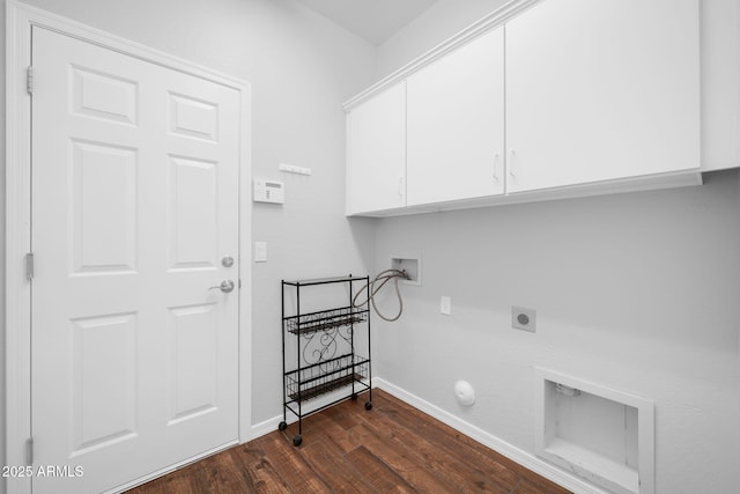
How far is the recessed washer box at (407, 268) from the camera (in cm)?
220.7
